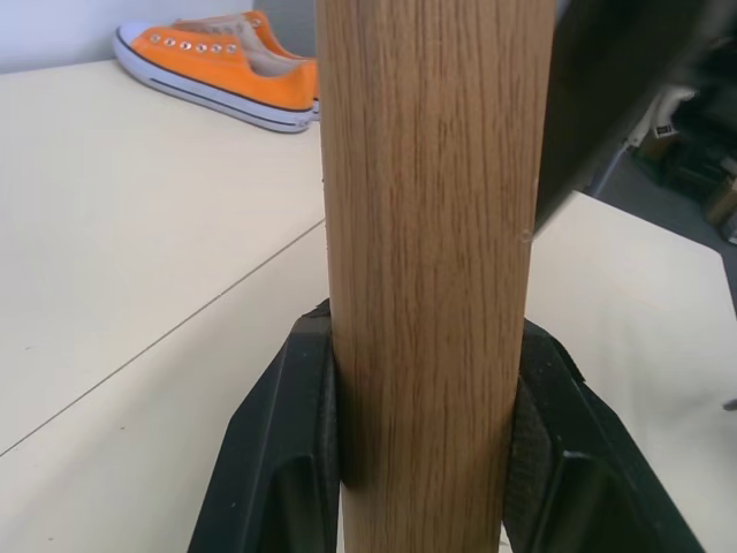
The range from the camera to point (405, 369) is 6.7 cm.
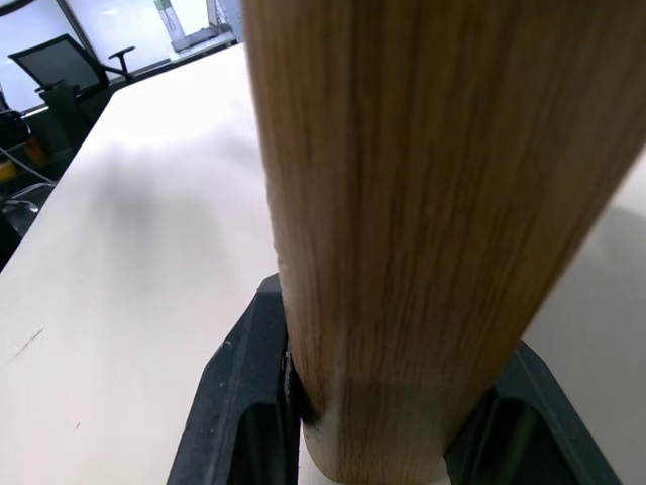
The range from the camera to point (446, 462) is 7.1 cm.
